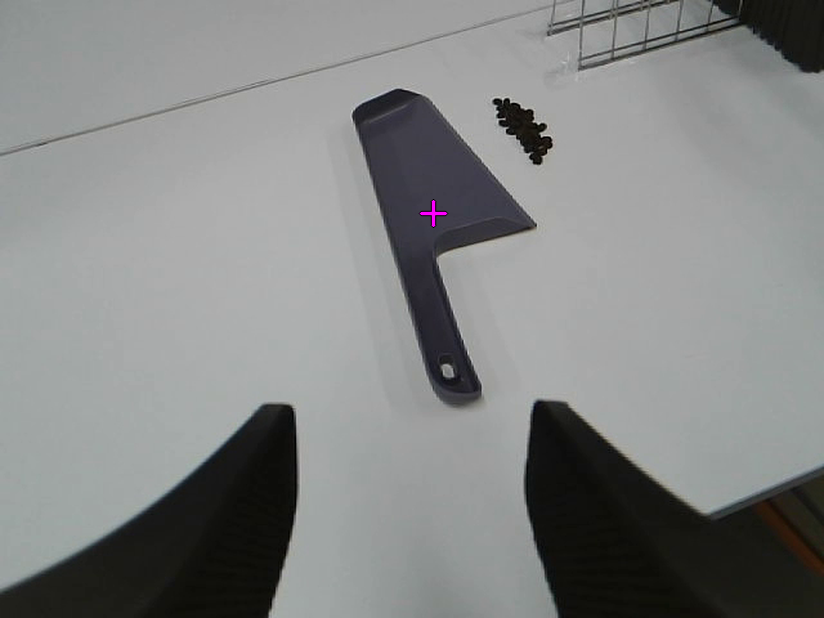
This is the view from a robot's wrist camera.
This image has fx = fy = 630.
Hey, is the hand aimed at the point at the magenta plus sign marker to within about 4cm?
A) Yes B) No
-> B
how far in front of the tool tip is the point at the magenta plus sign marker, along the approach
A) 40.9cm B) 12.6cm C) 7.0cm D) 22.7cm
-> A
